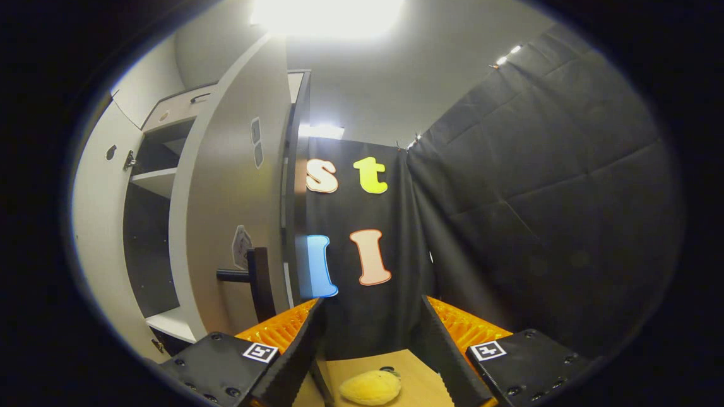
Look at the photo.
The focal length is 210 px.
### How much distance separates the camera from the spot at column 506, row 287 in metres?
0.516 m

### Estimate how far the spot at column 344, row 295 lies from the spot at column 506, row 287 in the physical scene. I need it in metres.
0.686 m

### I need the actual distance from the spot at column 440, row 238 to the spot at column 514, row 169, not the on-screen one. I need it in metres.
0.504 m

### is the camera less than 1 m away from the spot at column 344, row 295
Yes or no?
yes

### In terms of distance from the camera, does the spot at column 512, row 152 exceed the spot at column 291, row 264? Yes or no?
yes

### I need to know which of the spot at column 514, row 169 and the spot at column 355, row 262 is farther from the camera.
the spot at column 355, row 262

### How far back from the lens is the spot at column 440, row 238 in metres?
0.883 m

